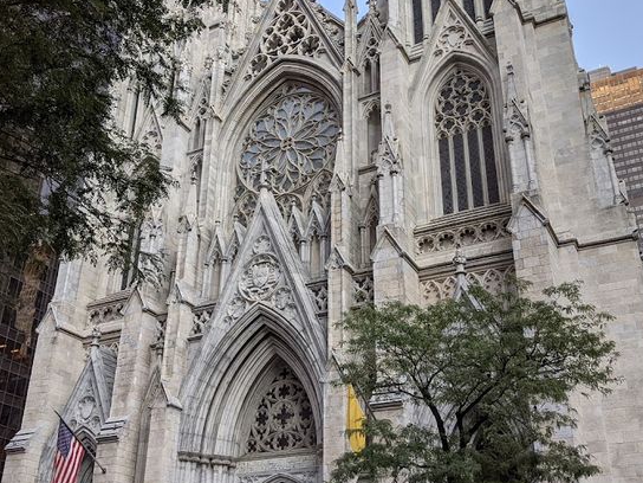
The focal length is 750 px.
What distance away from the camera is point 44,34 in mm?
10149

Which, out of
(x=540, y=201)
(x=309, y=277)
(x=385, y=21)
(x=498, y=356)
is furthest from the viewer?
(x=385, y=21)

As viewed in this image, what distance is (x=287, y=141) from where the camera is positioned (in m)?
27.3

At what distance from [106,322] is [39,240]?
1507 centimetres

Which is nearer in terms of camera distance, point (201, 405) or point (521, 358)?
point (521, 358)

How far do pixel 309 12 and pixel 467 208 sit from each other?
36.0 ft

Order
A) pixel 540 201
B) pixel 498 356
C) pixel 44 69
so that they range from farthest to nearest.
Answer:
pixel 540 201
pixel 498 356
pixel 44 69

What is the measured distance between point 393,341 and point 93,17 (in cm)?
745

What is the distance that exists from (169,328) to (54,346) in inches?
190

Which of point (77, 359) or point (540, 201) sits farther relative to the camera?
point (77, 359)

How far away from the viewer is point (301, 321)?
21481 millimetres

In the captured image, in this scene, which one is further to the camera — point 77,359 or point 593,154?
point 77,359

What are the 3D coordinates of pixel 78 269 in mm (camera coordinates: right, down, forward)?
(-8727, 999, 26519)

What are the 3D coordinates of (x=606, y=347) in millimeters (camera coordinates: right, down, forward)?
(5028, 1865, 13372)

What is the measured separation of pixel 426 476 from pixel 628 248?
9774 mm

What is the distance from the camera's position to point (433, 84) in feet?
80.6

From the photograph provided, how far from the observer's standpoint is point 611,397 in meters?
17.9

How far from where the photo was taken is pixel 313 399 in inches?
821

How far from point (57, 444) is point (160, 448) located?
320 centimetres

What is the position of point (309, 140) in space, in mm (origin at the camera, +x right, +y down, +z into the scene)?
(-455, -3659, 26989)

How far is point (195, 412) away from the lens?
21904 mm

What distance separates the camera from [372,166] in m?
23.9

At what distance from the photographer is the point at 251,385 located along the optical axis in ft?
74.2
